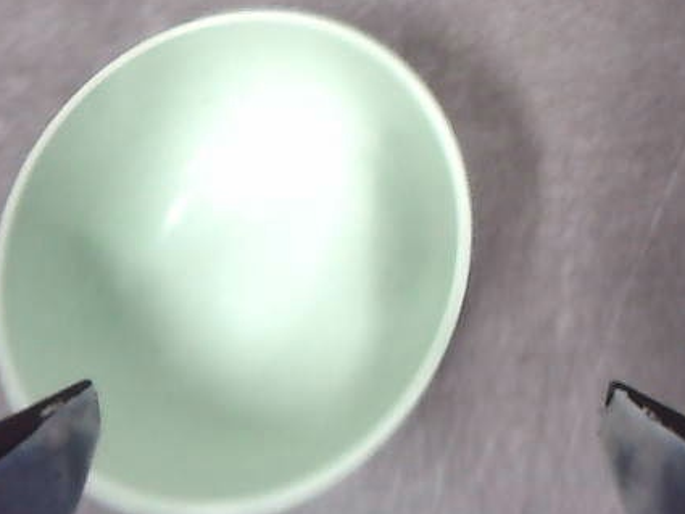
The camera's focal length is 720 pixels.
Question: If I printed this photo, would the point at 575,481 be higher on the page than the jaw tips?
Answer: no

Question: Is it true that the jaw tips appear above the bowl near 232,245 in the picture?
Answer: no

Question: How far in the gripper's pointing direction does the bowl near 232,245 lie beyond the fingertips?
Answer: about 122 mm

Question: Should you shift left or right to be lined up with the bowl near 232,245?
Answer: left

